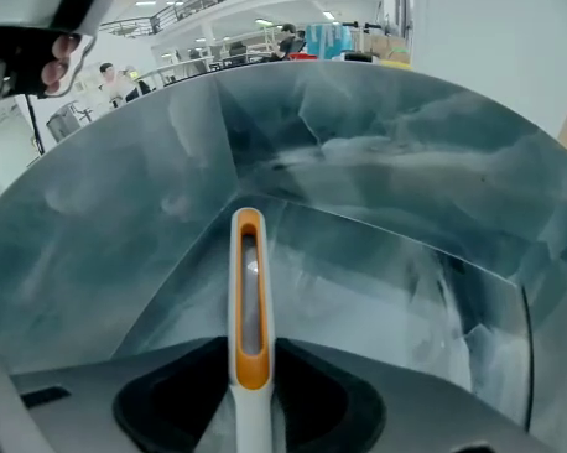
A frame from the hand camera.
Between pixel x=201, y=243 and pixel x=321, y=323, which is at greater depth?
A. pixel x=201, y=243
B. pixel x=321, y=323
A. pixel x=201, y=243
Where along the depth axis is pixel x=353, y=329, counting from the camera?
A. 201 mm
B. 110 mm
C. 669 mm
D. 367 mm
B. 110 mm
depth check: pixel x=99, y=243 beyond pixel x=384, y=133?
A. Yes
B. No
B. No
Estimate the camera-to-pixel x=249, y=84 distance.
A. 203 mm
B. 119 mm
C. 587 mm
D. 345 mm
B. 119 mm
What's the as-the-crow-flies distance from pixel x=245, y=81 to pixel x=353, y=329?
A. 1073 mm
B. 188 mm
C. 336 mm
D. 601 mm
B. 188 mm
